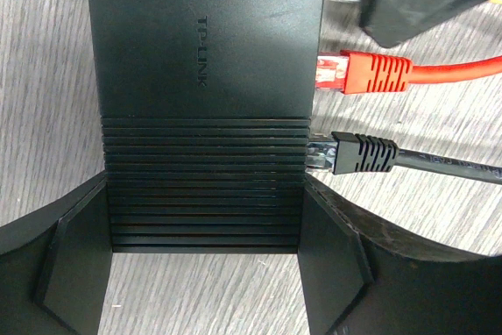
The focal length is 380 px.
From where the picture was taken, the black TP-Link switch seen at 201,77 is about 111 mm away.
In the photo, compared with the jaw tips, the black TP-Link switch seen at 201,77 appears higher.
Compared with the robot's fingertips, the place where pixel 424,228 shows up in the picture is lower.
